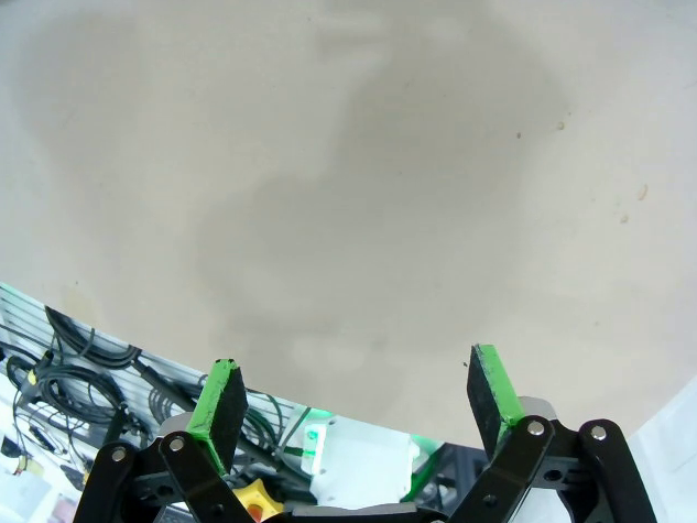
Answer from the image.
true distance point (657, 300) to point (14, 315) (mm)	916
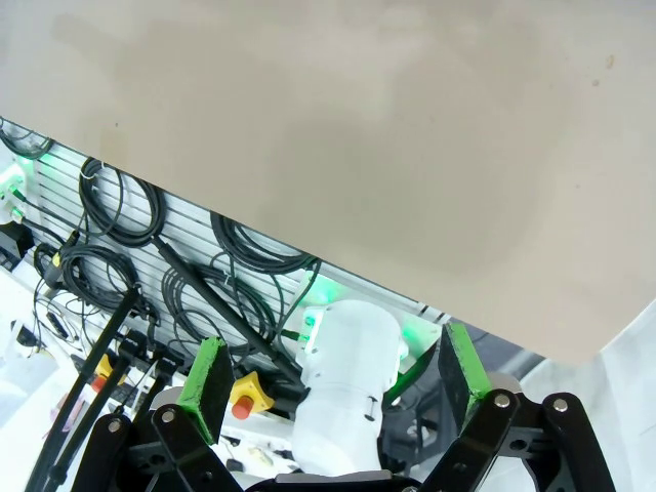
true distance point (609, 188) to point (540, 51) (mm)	131
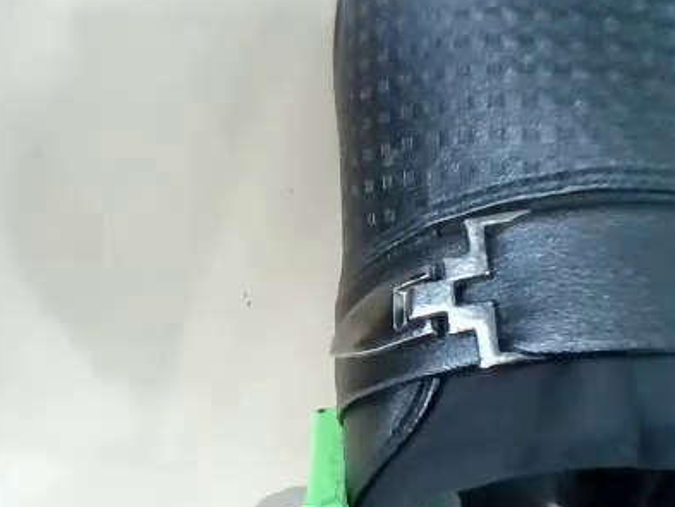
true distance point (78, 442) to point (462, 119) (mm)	162
